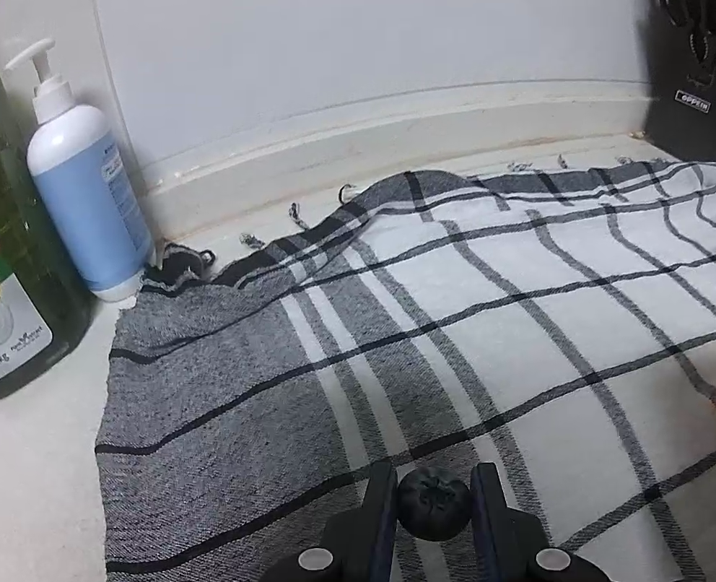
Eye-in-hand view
Operator: how far away is the surface at (508, 479) from the camera in this shot
[cm] Leave out the unit.
Robot: 15.2
Operator: Need the camera-distance difference: the surface at (234, 271) minus the surface at (290, 352). [cm] Leave out the unit.
Robot: 4.5
Operator: camera to the surface at (596, 258) distance pls
[cm] Leave out the unit.
Robot: 24.8
Operator: The surface at (276, 341) is how far from the camera, in cm? Leave out the unit.
Robot: 23.0
Operator: What distance separates the surface at (175, 487) from the camera, in cm? Leave out the unit.
Robot: 16.7
Operator: What's the range from the camera to the surface at (514, 376), in cm? Leave out the unit.
Robot: 19.0
Operator: So how far is the surface at (290, 352) from the surface at (514, 376), in cm? Leave out the unit.
Robot: 11.0
